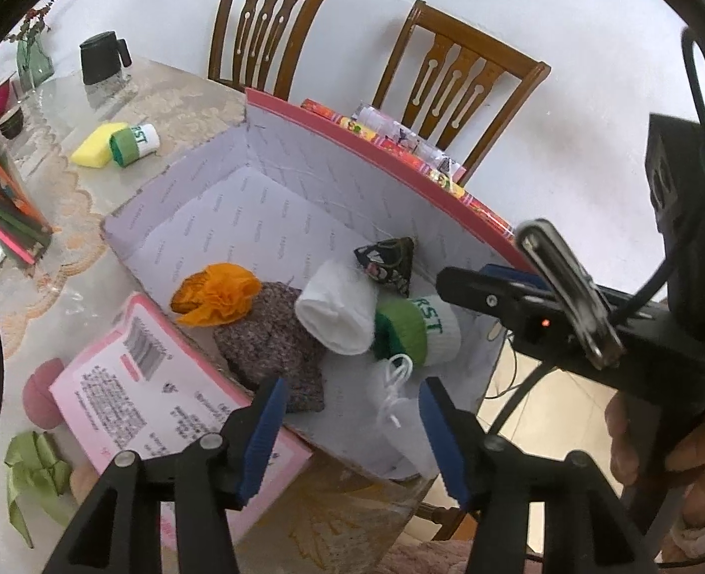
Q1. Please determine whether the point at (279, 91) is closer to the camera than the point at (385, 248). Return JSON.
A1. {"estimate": false}

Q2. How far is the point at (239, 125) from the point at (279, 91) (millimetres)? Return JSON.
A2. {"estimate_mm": 715}

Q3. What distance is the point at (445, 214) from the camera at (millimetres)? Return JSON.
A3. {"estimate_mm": 203}

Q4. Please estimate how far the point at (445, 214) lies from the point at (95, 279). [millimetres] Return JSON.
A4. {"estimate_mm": 288}

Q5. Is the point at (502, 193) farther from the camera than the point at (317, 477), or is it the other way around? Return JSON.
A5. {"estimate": "point at (502, 193)"}

